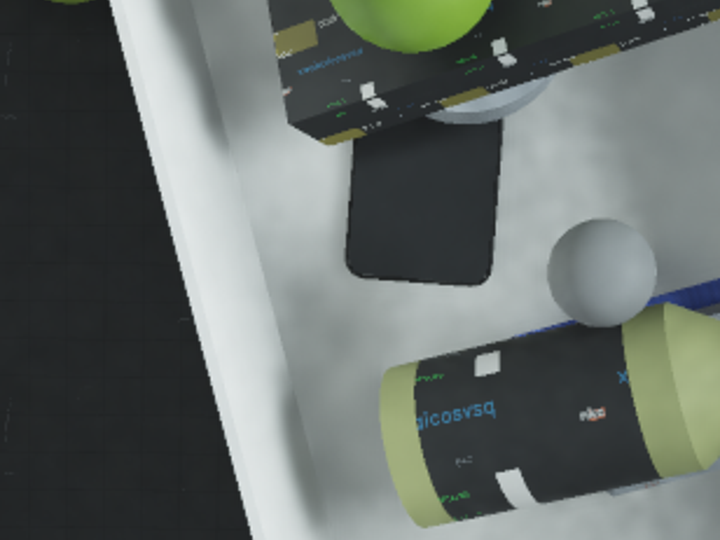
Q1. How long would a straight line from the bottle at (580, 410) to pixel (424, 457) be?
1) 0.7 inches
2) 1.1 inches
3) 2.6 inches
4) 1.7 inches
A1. 3) 2.6 inches

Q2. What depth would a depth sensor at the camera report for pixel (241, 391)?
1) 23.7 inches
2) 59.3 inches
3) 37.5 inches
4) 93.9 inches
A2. 1) 23.7 inches

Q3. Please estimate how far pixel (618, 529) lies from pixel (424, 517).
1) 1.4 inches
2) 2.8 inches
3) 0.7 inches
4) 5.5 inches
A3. 4) 5.5 inches

